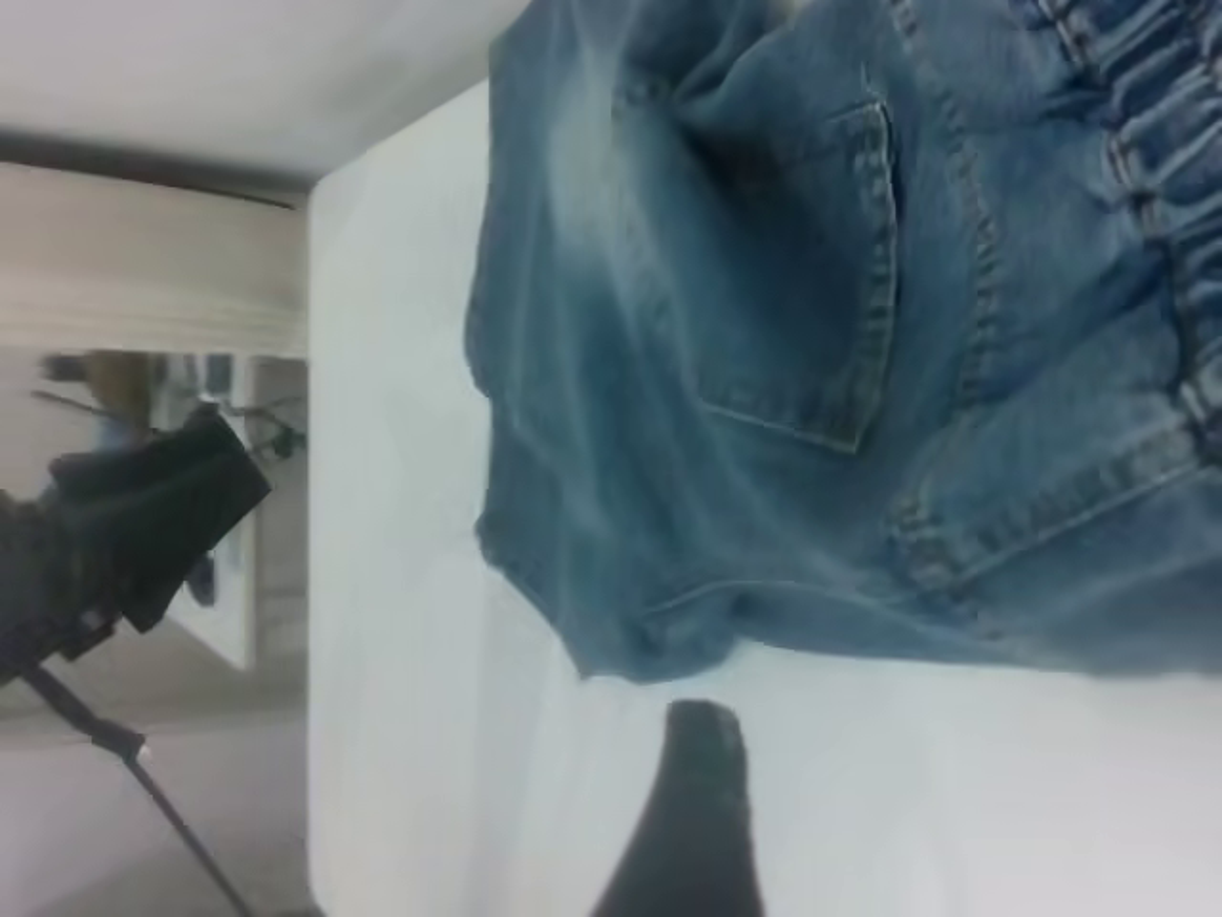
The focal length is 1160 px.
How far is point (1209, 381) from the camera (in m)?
0.221
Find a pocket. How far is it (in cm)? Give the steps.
Location: (791, 335)
Endpoints: (713, 263), (896, 281)
Size in pixels = sqrt((896 - 713)^2 + (281 - 263)^2) = 184 px
True size ≈ 5.5 cm
Distance = focal length * true size / size in pixels = 1160 * 5.5 / 184 = 34.7 cm
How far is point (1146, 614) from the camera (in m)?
0.251
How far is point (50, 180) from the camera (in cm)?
102.4
